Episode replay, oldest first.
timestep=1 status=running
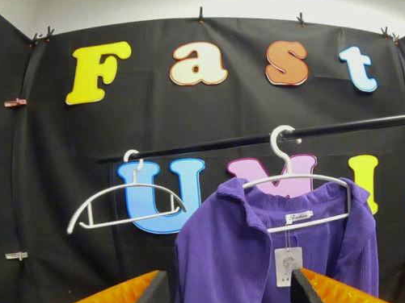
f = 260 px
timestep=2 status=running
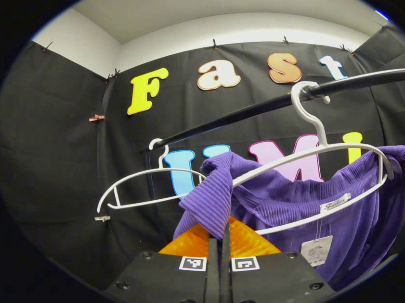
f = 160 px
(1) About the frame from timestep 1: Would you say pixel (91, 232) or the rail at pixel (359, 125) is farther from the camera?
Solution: pixel (91, 232)
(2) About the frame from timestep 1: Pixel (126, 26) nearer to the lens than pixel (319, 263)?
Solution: no
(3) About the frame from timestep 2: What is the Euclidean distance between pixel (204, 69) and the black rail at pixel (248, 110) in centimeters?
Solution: about 73.9cm
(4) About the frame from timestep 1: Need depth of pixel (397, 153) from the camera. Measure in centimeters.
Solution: about 92.7cm
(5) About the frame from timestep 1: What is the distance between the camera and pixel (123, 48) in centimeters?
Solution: about 103.1cm
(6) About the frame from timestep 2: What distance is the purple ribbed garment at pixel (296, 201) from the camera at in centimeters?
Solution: about 15.4cm
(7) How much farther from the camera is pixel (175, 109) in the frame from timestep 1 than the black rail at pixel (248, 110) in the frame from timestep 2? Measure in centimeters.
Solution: 79.1cm
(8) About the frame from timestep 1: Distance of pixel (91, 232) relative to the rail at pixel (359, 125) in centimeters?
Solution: about 99.9cm
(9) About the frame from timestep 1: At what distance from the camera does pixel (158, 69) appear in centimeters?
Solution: about 102.2cm
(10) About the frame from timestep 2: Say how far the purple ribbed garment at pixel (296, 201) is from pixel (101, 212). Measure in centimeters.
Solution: about 104.4cm
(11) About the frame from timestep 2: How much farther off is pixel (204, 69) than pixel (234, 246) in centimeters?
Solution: about 68.8cm
